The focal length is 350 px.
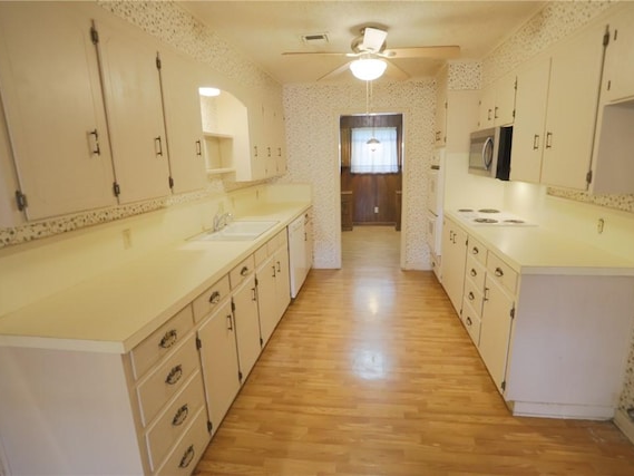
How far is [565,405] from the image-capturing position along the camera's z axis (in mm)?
2048

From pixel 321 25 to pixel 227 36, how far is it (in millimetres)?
818

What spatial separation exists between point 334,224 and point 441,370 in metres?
2.75

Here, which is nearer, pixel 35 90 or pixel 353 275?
pixel 35 90

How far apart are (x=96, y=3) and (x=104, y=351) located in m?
1.54

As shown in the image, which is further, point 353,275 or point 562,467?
point 353,275

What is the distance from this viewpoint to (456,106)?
376 centimetres

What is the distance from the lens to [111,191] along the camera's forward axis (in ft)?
5.38

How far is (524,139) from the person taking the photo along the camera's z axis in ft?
8.25

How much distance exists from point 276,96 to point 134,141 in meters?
2.92

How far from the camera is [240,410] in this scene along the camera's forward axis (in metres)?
2.22

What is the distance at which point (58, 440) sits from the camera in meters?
1.39

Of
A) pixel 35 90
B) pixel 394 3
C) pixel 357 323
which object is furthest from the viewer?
pixel 357 323

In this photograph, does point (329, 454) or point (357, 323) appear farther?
point (357, 323)

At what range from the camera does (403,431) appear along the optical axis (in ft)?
6.57

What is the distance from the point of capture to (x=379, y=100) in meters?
4.50

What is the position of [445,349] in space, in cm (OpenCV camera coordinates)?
(104, 90, 283)

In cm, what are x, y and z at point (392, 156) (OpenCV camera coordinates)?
(169, -181, 778)

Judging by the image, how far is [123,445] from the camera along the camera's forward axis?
133 centimetres

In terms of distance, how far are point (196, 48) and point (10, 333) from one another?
2.18 meters

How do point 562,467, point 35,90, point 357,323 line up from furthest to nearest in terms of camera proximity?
point 357,323 > point 562,467 > point 35,90

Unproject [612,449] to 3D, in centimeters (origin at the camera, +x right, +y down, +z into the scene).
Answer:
(157, 112, 183)

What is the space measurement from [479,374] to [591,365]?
71cm
